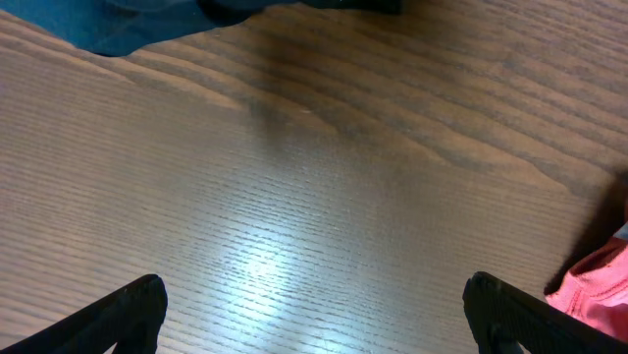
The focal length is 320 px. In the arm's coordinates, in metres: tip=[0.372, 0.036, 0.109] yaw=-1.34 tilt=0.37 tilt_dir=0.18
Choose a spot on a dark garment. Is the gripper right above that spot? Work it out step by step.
Dark garment: at (110, 28)
Going straight down, the gripper lands at: (310, 211)
Gap right in the picture ≈ -0.070 m
Gap up in the picture ≈ 0.082 m
Picture right, in the arm's axes = (cos(yaw), sin(yaw)) = (cos(-1.34), sin(-1.34)) = (0.229, -0.973)
Picture up, in the arm's axes = (-sin(yaw), cos(yaw)) = (0.973, 0.229)
Move = gap right * picture right + gap up * picture up = -0.070 * (0.229, -0.973) + 0.082 * (0.973, 0.229) = (0.064, 0.087) m
Goal = tip + move = (0.372, 0.036) + (0.064, 0.087) = (0.436, 0.123) m
Distance to move = sqrt(0.064^2 + 0.087^2) = 0.108 m
Lined up (within 0.02 m)? 0.108 >= 0.02, so no
